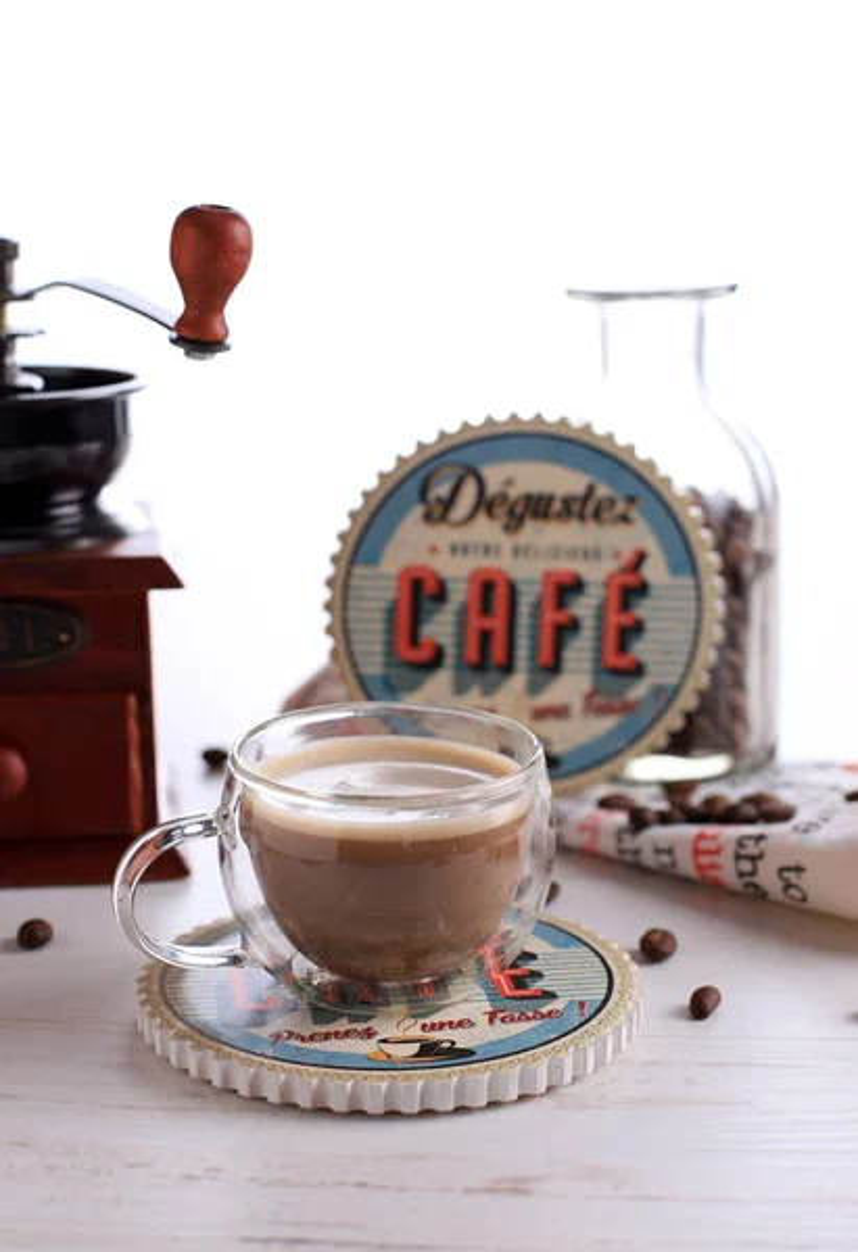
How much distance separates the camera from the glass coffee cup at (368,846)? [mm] From the lens, the glass coffee cup at (368,846) is about 630 millimetres away.
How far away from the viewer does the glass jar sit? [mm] Relative to the camera, the glass jar sits at a depth of 804 millimetres.
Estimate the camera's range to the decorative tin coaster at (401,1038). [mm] From where the picture was taken, the decorative tin coaster at (401,1038) is about 636 millimetres away.
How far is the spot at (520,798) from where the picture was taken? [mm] The distance from the camera to the spot at (520,798) is 651 millimetres.
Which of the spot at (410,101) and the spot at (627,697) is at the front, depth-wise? Measured from the camera, the closer of the spot at (410,101) and the spot at (627,697) is the spot at (627,697).
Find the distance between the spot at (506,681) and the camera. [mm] The distance from the camera to the spot at (506,681) is 810 millimetres.
